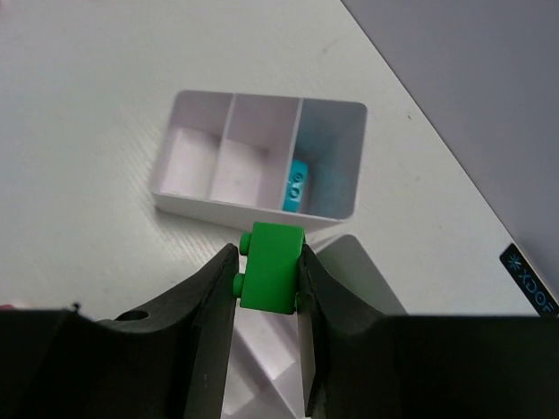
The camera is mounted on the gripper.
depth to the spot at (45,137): 12.8 inches
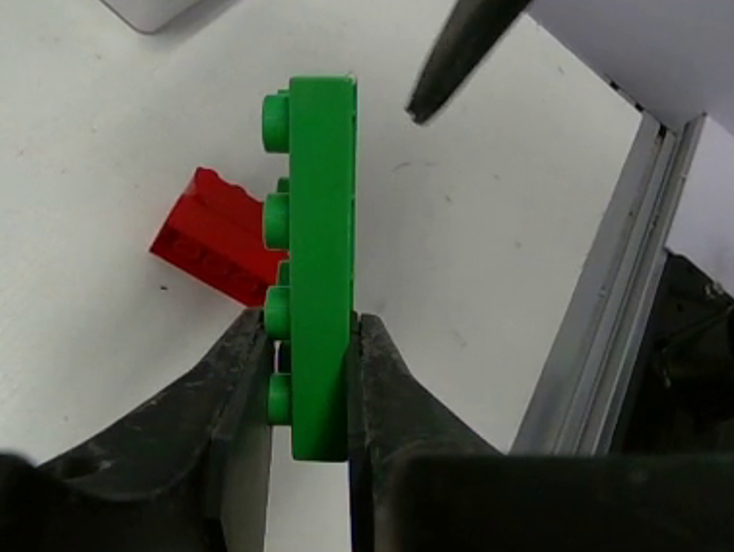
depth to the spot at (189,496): 2.7 inches
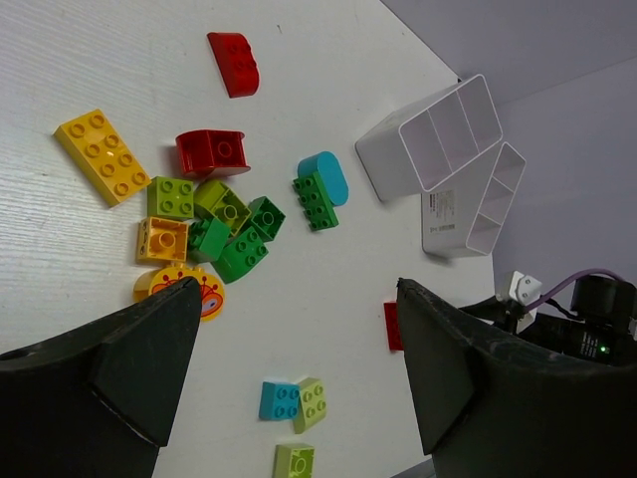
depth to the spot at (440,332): 3.8 inches
